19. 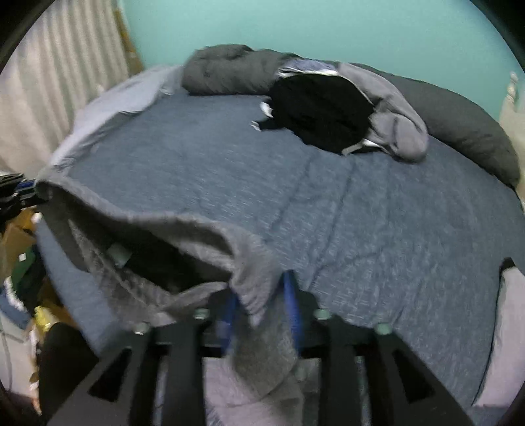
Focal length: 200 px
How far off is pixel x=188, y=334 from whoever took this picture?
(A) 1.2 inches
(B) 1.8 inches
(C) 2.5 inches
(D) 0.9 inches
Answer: (C)
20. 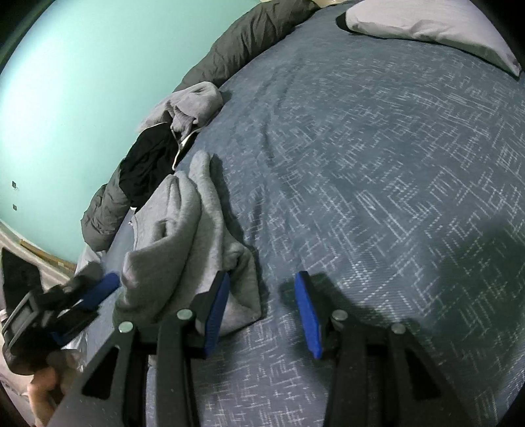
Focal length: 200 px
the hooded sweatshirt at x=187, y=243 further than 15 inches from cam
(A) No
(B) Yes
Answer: (A)
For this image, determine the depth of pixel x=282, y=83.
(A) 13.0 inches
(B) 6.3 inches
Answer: (A)
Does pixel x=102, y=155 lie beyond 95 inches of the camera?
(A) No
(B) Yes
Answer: (A)
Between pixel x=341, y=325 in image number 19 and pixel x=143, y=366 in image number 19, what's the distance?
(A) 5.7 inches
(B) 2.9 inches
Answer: (B)
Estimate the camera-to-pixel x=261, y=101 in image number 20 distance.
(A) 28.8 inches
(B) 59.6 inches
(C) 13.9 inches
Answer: (C)
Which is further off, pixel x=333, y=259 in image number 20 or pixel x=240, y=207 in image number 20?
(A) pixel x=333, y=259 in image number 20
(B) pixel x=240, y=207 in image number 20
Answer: (B)
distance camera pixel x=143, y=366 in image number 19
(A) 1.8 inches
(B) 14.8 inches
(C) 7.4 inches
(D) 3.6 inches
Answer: (A)
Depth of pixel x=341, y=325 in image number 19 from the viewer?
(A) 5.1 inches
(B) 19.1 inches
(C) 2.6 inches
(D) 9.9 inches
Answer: (C)
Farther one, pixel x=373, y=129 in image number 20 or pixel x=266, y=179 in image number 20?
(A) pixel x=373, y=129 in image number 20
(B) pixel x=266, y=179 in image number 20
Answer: (B)
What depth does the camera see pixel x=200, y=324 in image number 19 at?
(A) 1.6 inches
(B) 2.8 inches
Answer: (B)
